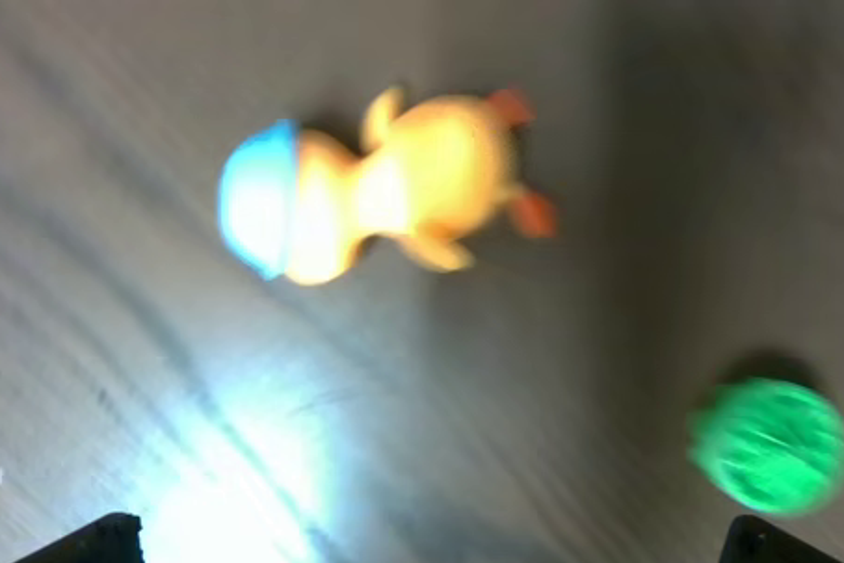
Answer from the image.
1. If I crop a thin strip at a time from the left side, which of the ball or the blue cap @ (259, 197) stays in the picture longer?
the ball
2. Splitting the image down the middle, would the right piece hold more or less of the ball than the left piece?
more
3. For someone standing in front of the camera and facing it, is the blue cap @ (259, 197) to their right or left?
right
